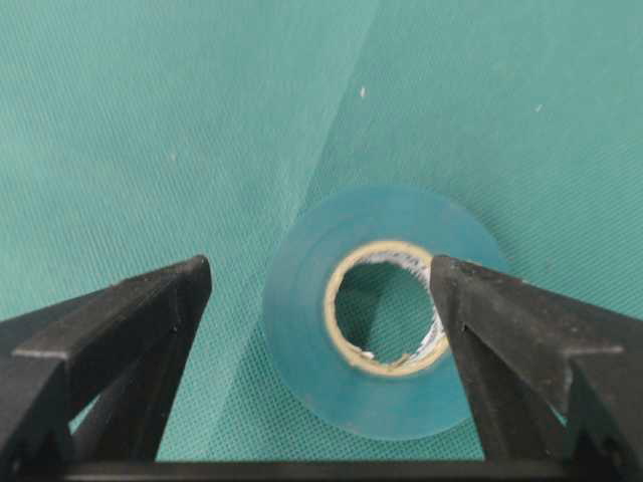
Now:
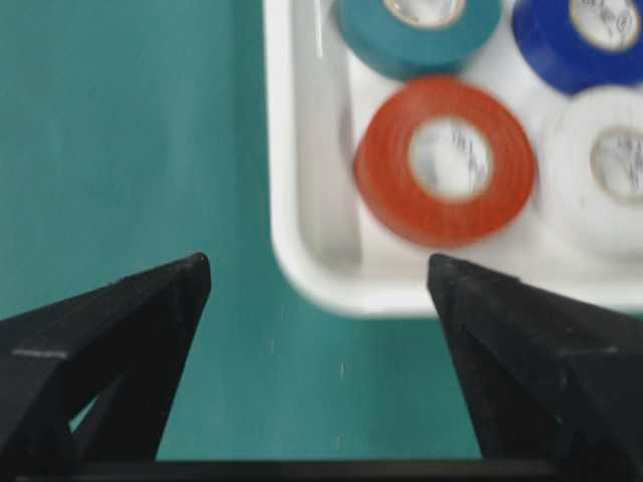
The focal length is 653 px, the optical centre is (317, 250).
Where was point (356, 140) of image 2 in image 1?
out of view
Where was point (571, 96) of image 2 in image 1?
out of view
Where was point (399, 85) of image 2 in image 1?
out of view
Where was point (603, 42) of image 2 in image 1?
out of view
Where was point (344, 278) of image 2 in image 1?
out of view
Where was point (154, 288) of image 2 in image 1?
on the gripper
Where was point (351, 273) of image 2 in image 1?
out of view
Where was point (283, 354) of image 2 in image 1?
out of view
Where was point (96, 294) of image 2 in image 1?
on the gripper
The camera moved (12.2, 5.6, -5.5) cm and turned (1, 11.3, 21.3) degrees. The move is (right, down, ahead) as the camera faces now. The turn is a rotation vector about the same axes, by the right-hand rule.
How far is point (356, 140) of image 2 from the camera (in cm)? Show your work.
Same point in image 1: out of view, so can't triangulate
Depth by eye ≈ 28.5 cm
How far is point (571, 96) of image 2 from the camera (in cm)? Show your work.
Same point in image 1: out of view, so can't triangulate
Depth by eye ≈ 30.4 cm
